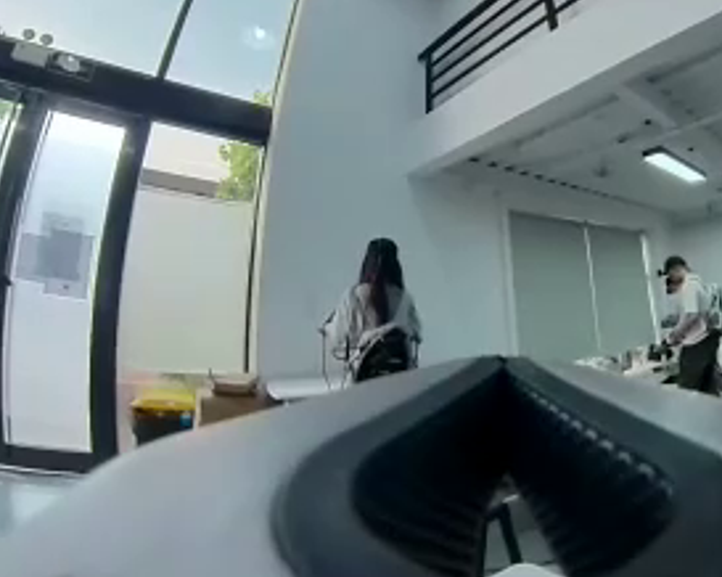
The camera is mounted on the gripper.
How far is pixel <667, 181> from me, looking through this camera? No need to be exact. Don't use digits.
Three hundred fifty-five centimetres

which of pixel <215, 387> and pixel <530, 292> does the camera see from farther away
Pixel <530, 292>

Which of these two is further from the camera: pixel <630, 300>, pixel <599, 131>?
Pixel <630, 300>

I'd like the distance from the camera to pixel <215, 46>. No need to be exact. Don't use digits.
Two hundred eighty-eight centimetres

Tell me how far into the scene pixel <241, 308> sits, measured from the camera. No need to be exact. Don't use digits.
Two hundred ninety-nine centimetres

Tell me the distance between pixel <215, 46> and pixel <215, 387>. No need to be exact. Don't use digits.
Two hundred forty-six centimetres

